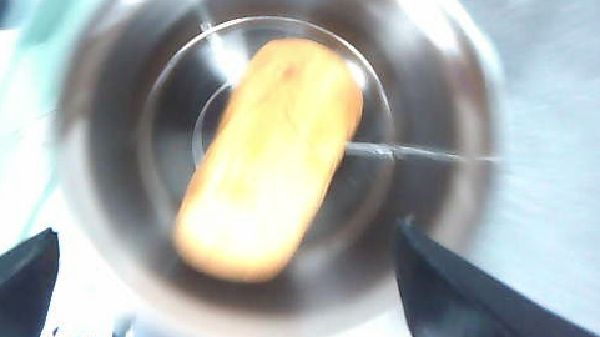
how far to the orange-brown potato at pixel (271, 156) from the fingertips
[a] 0.035 meters
[b] 0.164 meters
[c] 0.016 meters
[d] 0.075 meters
=> d
